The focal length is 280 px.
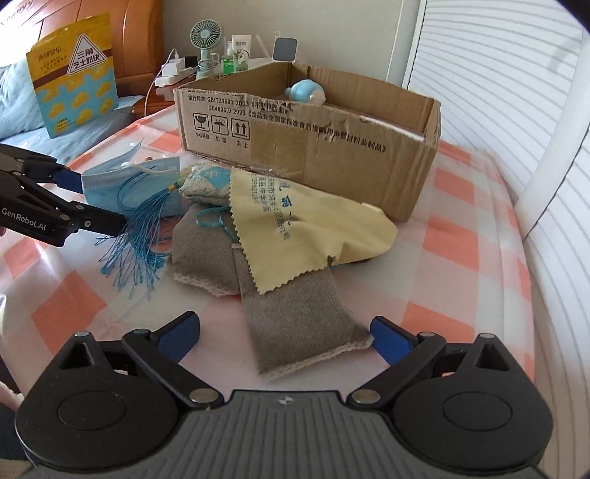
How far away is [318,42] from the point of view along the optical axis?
0.747 metres

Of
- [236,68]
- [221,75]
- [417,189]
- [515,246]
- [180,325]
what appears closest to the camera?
[180,325]

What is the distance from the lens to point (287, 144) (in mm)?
217

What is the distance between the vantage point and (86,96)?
1.640 ft

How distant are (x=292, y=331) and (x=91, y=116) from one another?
0.800 m

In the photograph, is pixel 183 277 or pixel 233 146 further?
pixel 233 146

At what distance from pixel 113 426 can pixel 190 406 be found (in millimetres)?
20

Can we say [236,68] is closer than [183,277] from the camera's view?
No

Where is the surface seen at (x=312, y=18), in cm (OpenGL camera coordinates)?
(8.0, 79.3, -67.9)

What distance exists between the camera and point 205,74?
679mm

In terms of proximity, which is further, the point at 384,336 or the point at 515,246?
the point at 515,246

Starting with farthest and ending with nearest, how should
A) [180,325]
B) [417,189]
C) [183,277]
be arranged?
[417,189]
[183,277]
[180,325]

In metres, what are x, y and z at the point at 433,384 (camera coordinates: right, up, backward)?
(0.039, -0.036, -0.060)

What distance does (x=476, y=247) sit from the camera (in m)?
0.209

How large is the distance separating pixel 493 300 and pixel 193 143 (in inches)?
12.56

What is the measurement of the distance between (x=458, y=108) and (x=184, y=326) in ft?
2.230

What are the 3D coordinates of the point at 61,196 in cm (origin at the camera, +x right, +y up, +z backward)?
(-25.4, 6.3, -22.5)

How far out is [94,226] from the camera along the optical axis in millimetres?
157

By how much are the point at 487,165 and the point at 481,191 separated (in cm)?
11.8

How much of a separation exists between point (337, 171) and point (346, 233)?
0.066 meters

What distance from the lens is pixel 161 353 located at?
0.079 meters

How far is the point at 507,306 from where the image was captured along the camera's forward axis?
0.167 meters

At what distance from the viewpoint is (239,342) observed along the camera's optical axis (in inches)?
5.75
